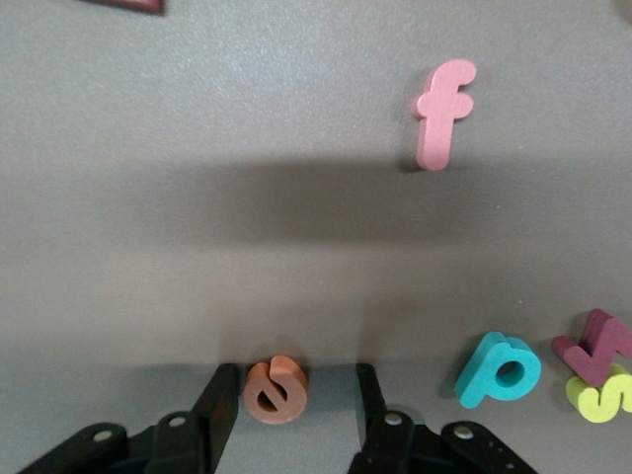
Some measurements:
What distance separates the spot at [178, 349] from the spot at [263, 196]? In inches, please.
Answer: 2.7 inches
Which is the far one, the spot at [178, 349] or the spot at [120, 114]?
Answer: the spot at [178, 349]
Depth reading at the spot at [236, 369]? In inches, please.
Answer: 5.9 inches
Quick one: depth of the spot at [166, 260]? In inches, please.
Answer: 5.4 inches
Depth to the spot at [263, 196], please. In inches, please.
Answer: 5.1 inches
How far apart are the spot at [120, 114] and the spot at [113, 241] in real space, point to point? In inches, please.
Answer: 1.7 inches
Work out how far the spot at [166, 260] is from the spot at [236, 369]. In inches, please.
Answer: 2.0 inches
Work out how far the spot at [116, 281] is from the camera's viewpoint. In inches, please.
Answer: 5.5 inches
